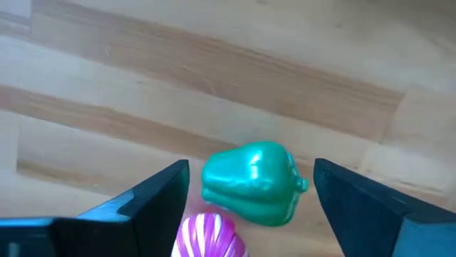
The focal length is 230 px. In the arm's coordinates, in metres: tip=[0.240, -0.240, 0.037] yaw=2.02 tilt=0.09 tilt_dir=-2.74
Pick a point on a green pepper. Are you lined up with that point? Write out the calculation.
Green pepper: at (253, 182)
Going straight down, the gripper lands at: (252, 169)
Error right in the picture: about 0.000 m
Error up in the picture: about -0.004 m
Picture right, in the arm's axes = (cos(yaw), sin(yaw)) = (cos(2.02), sin(2.02)) = (-0.434, 0.901)
Picture up, in the arm's axes = (-sin(yaw), cos(yaw)) = (-0.901, -0.434)
Move = error right * picture right + error up * picture up = 0.000 * (-0.434, 0.901) + (-0.004) * (-0.901, -0.434) = (0.004, 0.002) m
New position = tip + move = (0.240, -0.240) + (0.004, 0.002) = (0.244, -0.238) m
Distance to move = sqrt(0.004^2 + 0.002^2) = 0.004 m
Lined up (within 0.02 m)? 0.004 < 0.02, so yes
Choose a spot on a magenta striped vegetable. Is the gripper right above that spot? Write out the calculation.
Magenta striped vegetable: at (208, 236)
Going straight down, the gripper lands at: (252, 169)
Error right in the picture: about -0.023 m
Error up in the picture: about -0.047 m
Picture right, in the arm's axes = (cos(yaw), sin(yaw)) = (cos(2.02), sin(2.02)) = (-0.434, 0.901)
Picture up, in the arm's axes = (-sin(yaw), cos(yaw)) = (-0.901, -0.434)
Move = error right * picture right + error up * picture up = -0.023 * (-0.434, 0.901) + (-0.047) * (-0.901, -0.434) = (0.052, 0.000) m
New position = tip + move = (0.240, -0.240) + (0.052, 0.000) = (0.292, -0.240) m
Distance to move = sqrt(0.052^2 + 0.000^2) = 0.052 m
Lined up (within 0.02 m)? 0.052 >= 0.02, so no
